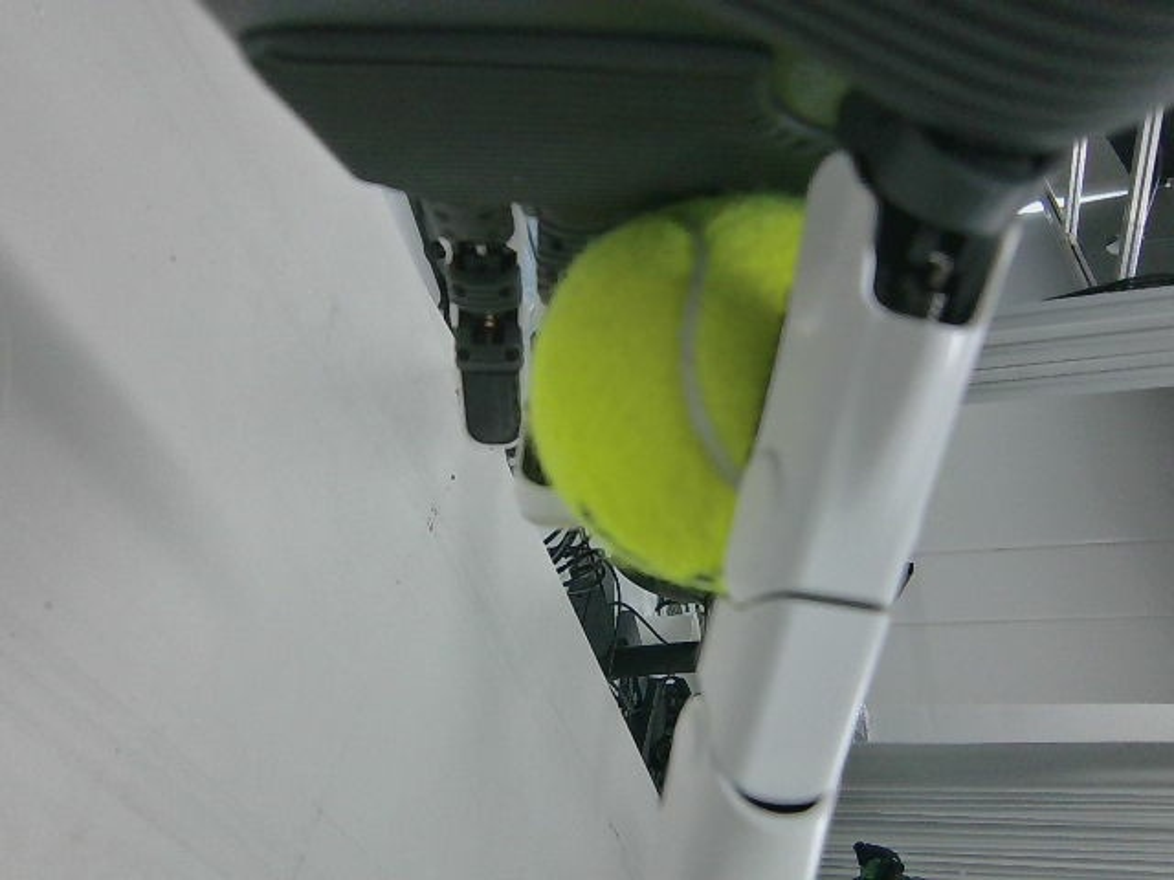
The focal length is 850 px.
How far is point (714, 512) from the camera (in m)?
0.10
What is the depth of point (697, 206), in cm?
10.1
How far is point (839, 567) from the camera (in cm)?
8.7
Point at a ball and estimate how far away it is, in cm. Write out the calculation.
Pixel: (650, 402)
Opposite edges: (609, 553), (688, 203)
Size in pixels = sqrt((688 - 609)**2 + (553 - 203)**2) = 359 px
True size ~ 4.6 cm
Depth = focal length * true size / size in pixels = 850 * 4.6 / 359 = 10.9 cm
